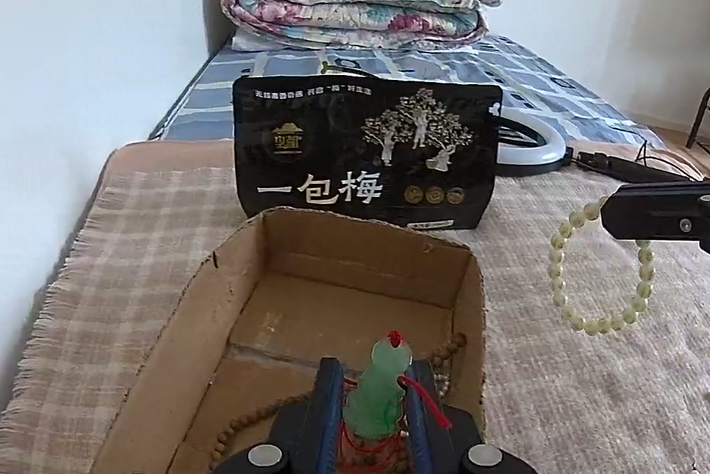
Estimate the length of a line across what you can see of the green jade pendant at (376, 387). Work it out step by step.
Real span ~ 3.1 cm
Edge pixels: (366, 440), (387, 338)
Apparent span = sqrt((387 - 366)**2 + (440 - 338)**2) = 104 px
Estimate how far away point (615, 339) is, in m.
0.32
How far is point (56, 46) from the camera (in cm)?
31.0
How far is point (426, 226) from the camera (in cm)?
41.3
